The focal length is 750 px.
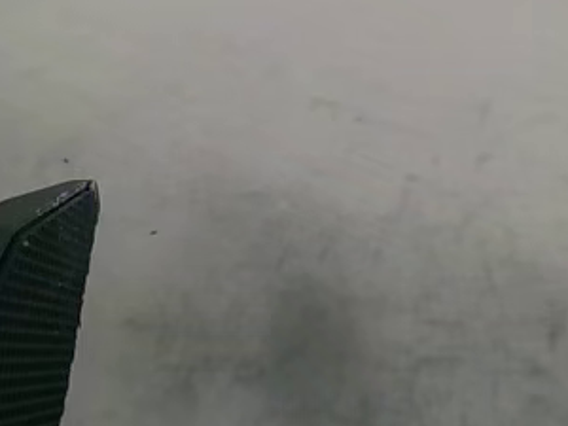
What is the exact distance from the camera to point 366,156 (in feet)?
0.643

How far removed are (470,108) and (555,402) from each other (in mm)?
82

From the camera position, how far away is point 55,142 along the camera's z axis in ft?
0.631

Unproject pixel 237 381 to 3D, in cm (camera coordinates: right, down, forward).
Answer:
(-1.0, 3.5, 16.2)

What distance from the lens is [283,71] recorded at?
0.693 ft

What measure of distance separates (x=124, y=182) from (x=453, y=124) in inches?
3.52

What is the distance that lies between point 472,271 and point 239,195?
0.058 m

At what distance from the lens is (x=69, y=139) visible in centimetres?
19.3

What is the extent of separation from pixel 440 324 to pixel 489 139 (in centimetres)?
5.8

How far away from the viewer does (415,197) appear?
19.0 centimetres

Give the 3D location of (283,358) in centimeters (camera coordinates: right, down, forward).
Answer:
(0.0, 3.1, 16.5)

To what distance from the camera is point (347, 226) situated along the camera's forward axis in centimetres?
18.4

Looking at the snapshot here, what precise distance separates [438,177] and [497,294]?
34mm

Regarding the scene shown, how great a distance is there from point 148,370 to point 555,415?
0.085 m

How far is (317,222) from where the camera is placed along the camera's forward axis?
185 mm

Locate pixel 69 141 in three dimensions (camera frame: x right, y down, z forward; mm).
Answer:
(-56, -19, 193)

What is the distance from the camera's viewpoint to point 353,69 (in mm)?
214

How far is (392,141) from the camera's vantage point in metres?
0.199
